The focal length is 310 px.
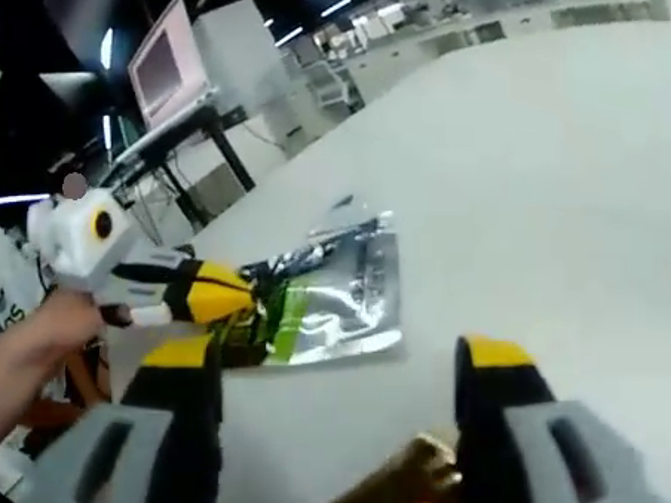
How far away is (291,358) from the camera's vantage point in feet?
0.557

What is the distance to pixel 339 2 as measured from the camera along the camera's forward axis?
12.250 ft

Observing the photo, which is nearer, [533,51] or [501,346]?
[501,346]

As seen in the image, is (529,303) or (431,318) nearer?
(529,303)

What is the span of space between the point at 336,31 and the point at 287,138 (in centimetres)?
199.2

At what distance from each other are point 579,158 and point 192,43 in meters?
0.643

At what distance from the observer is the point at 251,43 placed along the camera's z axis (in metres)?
3.751

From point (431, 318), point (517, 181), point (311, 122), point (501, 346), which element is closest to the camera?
point (501, 346)

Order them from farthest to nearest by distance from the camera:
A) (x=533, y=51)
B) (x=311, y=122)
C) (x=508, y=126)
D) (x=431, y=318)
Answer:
(x=311, y=122) → (x=533, y=51) → (x=508, y=126) → (x=431, y=318)

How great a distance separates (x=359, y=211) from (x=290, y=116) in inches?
178.15

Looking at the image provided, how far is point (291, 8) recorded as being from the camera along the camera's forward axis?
3.898 m

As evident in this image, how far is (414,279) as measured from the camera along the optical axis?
0.178 meters

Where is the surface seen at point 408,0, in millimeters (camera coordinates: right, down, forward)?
(1125, -3684, 3429)

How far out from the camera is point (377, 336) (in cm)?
15.4

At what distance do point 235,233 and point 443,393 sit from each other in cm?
31.4

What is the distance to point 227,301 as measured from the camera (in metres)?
0.221

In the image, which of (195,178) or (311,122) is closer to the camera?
(195,178)

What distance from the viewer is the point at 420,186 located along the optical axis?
256 mm

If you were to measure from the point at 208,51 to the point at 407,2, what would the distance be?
3.121 meters

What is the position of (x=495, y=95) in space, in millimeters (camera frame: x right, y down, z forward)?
(221, -206, 346)

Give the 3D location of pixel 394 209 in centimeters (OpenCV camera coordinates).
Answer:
(4.8, -3.3, 24.8)

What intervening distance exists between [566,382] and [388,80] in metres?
2.826

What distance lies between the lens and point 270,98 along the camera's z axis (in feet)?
13.384
